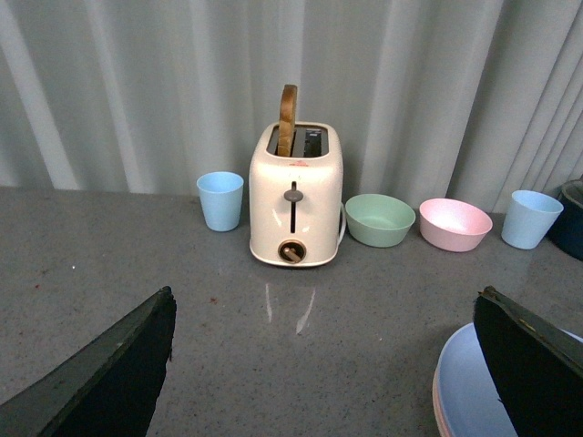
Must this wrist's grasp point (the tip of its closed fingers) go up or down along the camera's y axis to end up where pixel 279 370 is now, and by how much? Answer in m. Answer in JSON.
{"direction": "down", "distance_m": 0.143}

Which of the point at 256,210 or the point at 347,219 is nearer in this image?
the point at 256,210

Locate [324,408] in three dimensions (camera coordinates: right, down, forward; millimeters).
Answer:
(34, 188, 369)

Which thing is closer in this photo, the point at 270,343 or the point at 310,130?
the point at 270,343

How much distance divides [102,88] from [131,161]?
13.9 cm

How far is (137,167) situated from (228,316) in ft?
1.327

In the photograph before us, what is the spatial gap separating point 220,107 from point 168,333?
605mm

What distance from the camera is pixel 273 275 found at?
0.551 meters

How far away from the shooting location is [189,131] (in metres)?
0.690

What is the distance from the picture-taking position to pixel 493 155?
2.179 ft

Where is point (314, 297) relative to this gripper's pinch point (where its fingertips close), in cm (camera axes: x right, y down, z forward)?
(2.4, 8.2, 41.1)

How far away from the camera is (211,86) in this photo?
61.9 centimetres

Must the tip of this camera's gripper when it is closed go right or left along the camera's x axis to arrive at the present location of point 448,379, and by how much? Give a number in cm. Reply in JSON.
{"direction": "right", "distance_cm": 15.4}

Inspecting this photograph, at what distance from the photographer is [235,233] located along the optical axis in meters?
0.644

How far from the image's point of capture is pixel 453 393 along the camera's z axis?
0.367 meters

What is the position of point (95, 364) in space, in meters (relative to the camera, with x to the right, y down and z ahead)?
(-0.037, 0.027, 0.068)

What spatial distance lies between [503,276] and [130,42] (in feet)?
2.340

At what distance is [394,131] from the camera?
0.675 meters

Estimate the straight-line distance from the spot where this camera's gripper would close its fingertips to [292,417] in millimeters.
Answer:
309

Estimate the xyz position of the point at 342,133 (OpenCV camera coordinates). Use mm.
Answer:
(99, -174, 696)

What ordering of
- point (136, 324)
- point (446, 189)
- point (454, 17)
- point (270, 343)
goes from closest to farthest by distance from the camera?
point (136, 324) < point (270, 343) < point (454, 17) < point (446, 189)

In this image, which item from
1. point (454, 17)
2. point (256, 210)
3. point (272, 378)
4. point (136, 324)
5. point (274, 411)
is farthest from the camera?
point (454, 17)

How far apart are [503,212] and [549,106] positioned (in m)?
0.219

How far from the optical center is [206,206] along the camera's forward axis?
0.617 m

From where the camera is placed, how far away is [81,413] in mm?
61

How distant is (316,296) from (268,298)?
0.224 feet

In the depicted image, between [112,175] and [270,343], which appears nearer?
[270,343]
